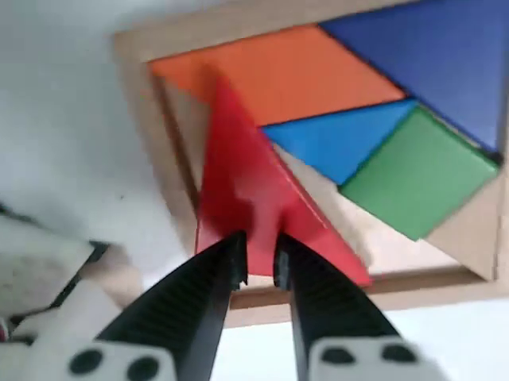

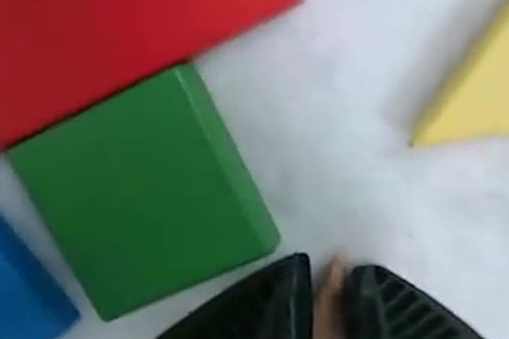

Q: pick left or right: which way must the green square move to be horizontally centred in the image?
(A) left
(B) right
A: B
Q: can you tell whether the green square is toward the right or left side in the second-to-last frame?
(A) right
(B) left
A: A
